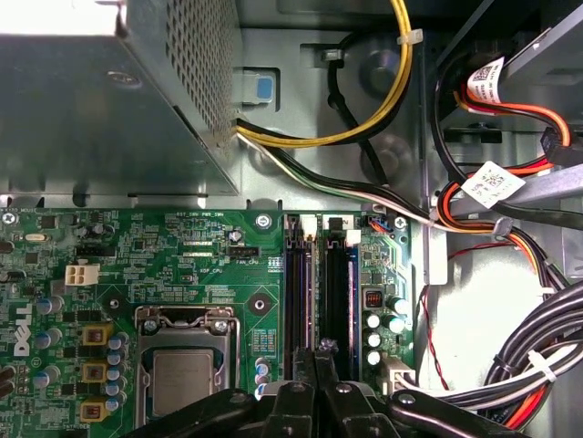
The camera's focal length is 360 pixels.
Estimate the distance from the camera to pixel (400, 274). (Unit: cm)
19.2 centimetres

nearer the camera? the grey perforated metal box @ (91, 110) or pixel (500, 137)
the grey perforated metal box @ (91, 110)

Please report the distance between the lens and the motherboard @ (182, 265). (Unit: cm)
18.9 centimetres

From where the camera sits, does the processor socket @ (182, 374) lie nearer than pixel (333, 118)? Return a boolean.
true

Depth reading at pixel (409, 232)? (Unit: cm)
19.5 centimetres

what's the gap in depth from pixel (553, 342) to pixel (86, 287)
(Unit: cm)
4.6 centimetres

So how far away from us is pixel (322, 58) in this picture? (Unit: cm)
21.0 centimetres

